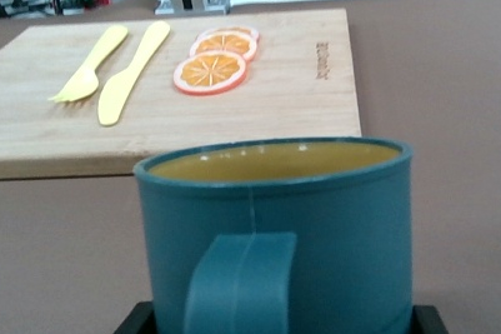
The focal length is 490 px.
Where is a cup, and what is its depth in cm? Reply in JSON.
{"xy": [279, 238], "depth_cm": 10.9}
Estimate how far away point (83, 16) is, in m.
0.569
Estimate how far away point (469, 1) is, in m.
0.527
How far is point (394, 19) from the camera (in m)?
0.498
